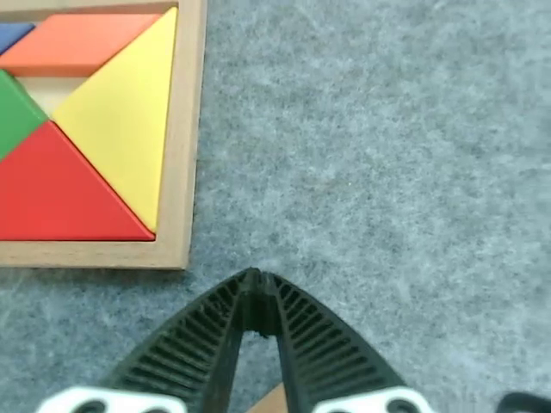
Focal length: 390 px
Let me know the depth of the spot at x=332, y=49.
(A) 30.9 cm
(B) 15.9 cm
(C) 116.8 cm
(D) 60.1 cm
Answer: B
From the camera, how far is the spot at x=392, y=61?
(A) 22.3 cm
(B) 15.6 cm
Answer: B
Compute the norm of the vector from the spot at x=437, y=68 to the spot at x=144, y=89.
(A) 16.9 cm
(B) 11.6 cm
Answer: B
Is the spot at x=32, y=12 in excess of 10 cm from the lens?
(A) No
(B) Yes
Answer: B
